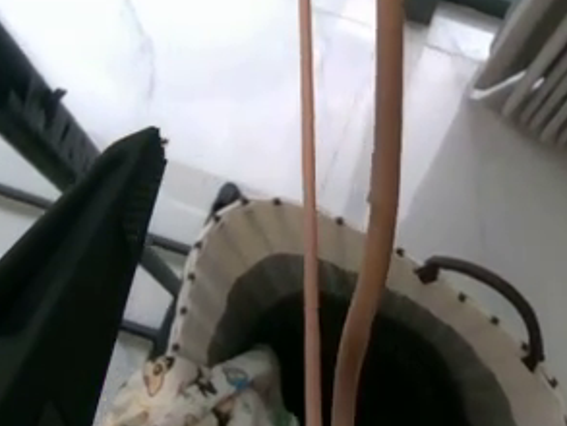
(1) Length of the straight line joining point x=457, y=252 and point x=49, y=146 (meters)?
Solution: 0.875
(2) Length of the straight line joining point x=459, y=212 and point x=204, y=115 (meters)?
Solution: 0.527
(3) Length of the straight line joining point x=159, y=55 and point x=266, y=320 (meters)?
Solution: 0.615
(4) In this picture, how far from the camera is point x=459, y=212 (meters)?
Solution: 1.185
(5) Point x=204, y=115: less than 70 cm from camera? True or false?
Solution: false
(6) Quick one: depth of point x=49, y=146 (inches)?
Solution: 17.7
